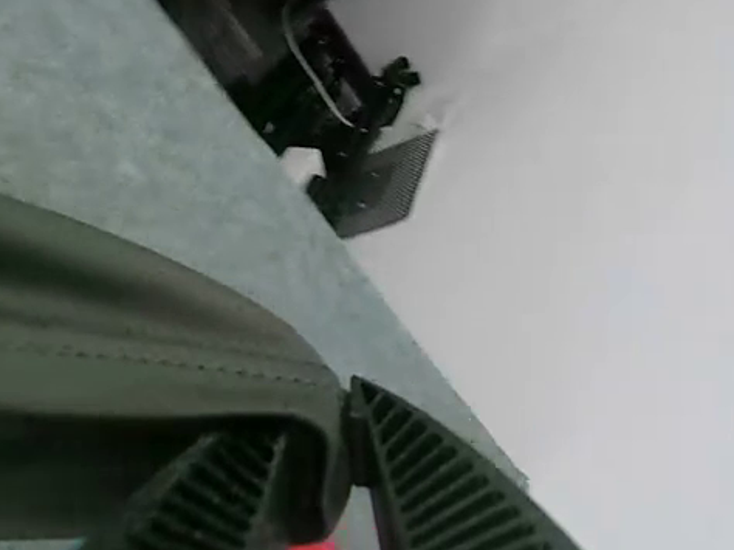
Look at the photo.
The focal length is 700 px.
Tell me if pixel (671,270) is beyond 50 cm from the camera. Return JSON.
=> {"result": true}
Tell me if pixel (697,437) is beyond 90 cm from the camera. Return JSON.
=> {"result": false}
Tell me if pixel (596,219) is beyond 200 cm from the camera. Return JSON.
=> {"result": false}
